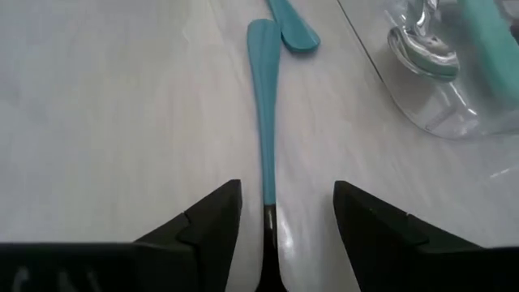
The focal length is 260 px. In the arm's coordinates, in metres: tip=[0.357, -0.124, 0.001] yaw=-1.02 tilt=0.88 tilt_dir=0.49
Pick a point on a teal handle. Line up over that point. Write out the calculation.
Teal handle: pixel (263, 32)
Spot straight below the gripper: (284, 197)
Error right in the image ~ -0.010 m
Error up in the image ~ 0.098 m
Image right, in the arm's axes = (cos(yaw), sin(yaw)) = (cos(-1.02), sin(-1.02)) = (0.523, -0.852)
Image up, in the arm's axes = (-sin(yaw), cos(yaw)) = (0.852, 0.523)
Move = error right * image right + error up * image up = -0.010 * (0.523, -0.852) + 0.098 * (0.852, 0.523) = (0.078, 0.060) m
New position = tip + move = (0.357, -0.124) + (0.078, 0.060) = (0.435, -0.064) m
Distance to move = sqrt(0.078**2 + 0.060**2) = 0.098 m
Lined up already (within 0.02 m)? 0.098 >= 0.02, so no
